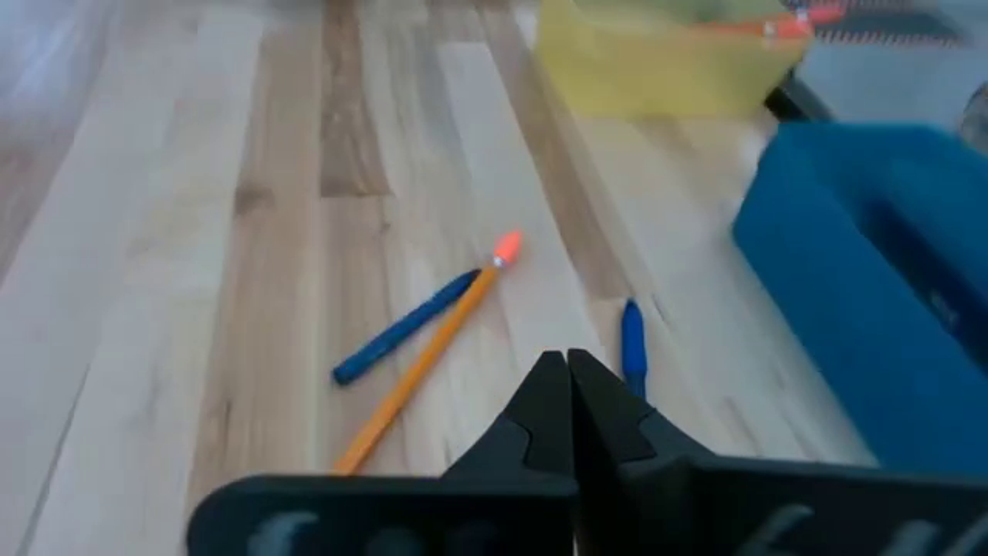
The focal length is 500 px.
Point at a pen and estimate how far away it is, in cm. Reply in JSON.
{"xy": [408, 328], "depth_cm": 22.7}
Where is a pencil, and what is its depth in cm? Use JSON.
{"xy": [425, 360], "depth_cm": 21.6}
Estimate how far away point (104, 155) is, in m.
0.270
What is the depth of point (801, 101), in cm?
40.3
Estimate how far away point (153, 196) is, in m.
0.257
